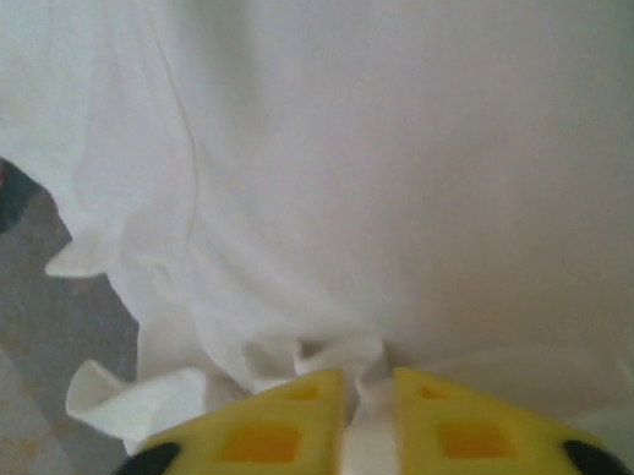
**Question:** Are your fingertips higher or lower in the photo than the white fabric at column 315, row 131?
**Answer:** Lower.

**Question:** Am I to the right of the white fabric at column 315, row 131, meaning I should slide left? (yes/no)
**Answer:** yes

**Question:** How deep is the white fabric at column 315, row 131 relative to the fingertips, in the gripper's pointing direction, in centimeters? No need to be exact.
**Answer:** Approx. 3 cm.

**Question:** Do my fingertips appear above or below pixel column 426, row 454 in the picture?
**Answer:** Above.

